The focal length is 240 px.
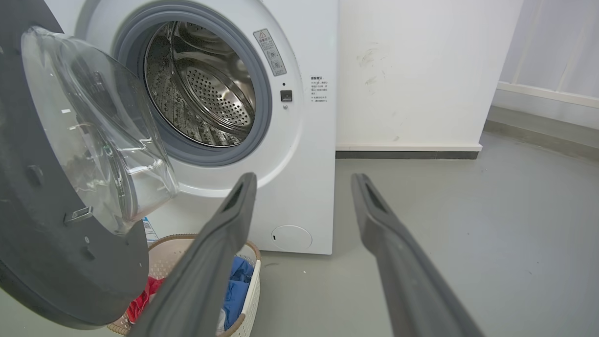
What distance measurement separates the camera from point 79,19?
42.0cm

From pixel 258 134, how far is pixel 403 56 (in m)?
0.717

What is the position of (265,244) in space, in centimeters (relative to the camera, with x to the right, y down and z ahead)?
(-9.9, 21.8, 69.3)

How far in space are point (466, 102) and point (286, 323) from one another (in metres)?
1.043

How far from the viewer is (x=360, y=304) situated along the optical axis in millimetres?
595

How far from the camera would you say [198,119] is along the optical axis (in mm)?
850

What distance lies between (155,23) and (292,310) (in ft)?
2.235

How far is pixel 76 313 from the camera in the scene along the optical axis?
205 mm

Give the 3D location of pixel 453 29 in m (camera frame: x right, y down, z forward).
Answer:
(0.552, -0.501, 0.848)

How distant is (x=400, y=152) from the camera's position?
3.689 ft

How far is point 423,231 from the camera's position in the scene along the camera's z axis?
2.565ft

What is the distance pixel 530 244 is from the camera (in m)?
0.704

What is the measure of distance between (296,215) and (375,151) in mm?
660

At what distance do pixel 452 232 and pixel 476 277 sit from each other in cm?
15.8

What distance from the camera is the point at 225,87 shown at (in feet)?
2.775

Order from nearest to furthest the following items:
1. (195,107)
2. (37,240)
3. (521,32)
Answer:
1. (37,240)
2. (195,107)
3. (521,32)

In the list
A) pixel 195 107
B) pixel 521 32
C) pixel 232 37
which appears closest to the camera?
pixel 232 37

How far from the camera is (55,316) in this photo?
0.626 ft

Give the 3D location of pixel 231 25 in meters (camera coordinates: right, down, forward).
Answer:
(-0.118, -0.247, 0.414)

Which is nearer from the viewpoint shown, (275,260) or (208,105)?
(275,260)

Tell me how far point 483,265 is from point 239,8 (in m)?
0.855

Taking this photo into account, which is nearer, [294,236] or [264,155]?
[264,155]

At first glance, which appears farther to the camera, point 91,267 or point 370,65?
point 370,65
